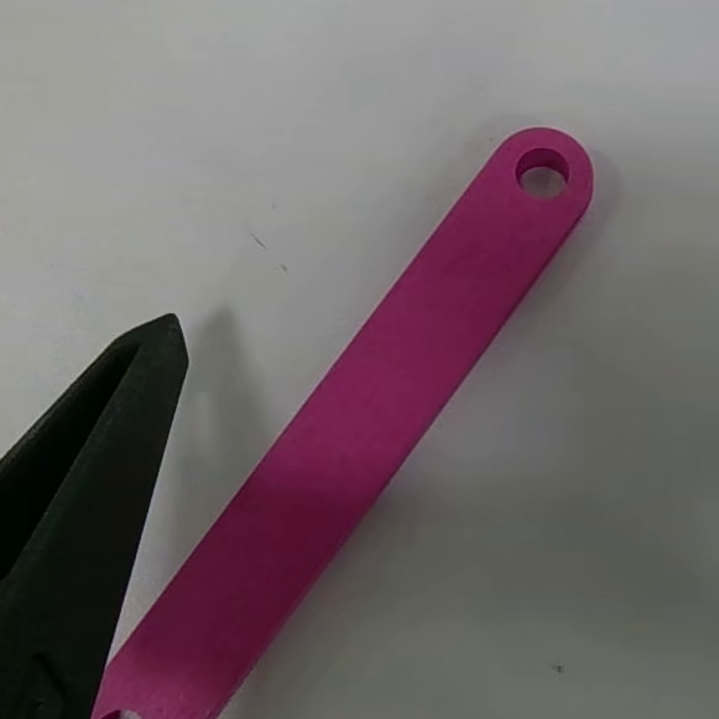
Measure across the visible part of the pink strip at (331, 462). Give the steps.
Actual size ≈ 1.8 cm
Edges: (286, 428), (377, 496)
Size in the image = sqrt((377 - 286)^2 + (496 - 428)^2) = 114 px
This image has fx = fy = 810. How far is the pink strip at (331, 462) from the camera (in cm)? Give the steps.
Distance = focal length * actual size / size in the image = 810 * 1.8 / 114 = 12.8 cm
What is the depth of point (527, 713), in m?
0.127
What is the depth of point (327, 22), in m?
0.153
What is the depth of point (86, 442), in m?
0.095
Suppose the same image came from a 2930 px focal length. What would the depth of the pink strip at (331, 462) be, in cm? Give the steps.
Distance = focal length * actual size / size in the image = 2930 * 1.8 / 114 = 46.3 cm
